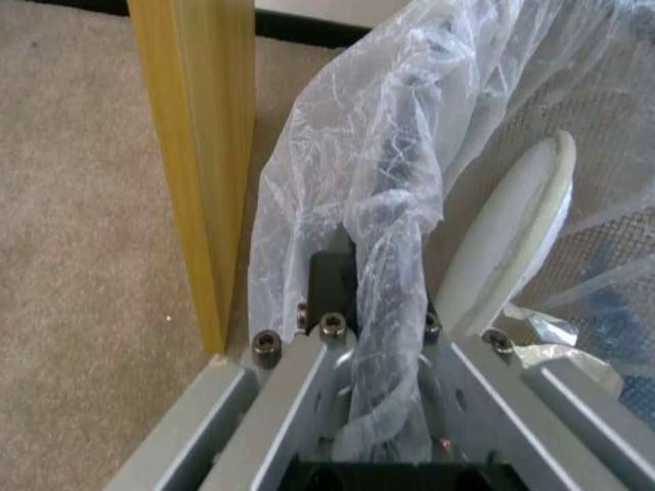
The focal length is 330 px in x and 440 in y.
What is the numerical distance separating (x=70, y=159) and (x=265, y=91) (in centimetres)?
39.1

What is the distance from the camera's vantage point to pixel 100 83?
73.5 centimetres

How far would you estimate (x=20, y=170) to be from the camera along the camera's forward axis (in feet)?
1.902

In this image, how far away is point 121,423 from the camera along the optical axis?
414mm

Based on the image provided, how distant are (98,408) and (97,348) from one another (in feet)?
0.223

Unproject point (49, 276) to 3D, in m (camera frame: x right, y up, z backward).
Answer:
(-0.419, -0.033, -0.497)

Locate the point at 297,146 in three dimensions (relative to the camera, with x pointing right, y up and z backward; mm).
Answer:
(-13, 34, -148)

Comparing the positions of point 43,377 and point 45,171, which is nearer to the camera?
point 43,377

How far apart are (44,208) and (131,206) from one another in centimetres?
13.2

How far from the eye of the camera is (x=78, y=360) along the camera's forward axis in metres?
0.447

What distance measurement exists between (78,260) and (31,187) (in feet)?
0.526

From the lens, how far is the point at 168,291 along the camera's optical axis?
51.8cm

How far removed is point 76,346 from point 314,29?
0.689m

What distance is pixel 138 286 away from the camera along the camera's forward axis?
516mm

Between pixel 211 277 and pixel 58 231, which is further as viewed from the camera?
pixel 58 231

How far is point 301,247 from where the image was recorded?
140mm

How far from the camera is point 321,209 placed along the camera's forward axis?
0.457ft

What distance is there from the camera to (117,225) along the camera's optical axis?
1.858 ft

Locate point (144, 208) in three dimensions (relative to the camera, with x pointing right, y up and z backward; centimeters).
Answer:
(-32.6, 5.3, -59.2)

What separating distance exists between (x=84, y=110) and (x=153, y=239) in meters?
0.314
